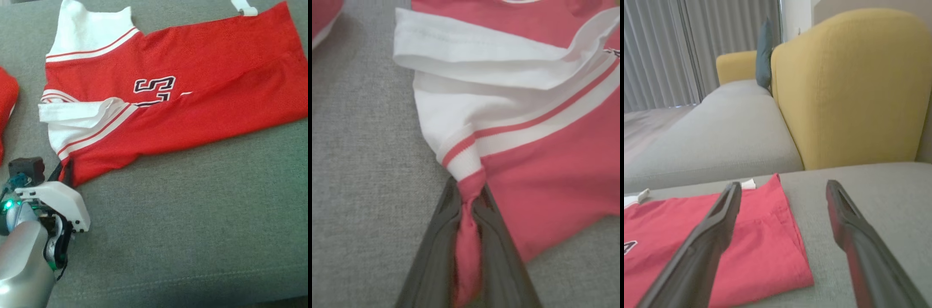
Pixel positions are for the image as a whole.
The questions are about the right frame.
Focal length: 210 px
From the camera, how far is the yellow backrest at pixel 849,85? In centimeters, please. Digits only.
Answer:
48
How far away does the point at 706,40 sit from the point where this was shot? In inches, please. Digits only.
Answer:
131
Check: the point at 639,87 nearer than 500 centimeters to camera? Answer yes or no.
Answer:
Yes
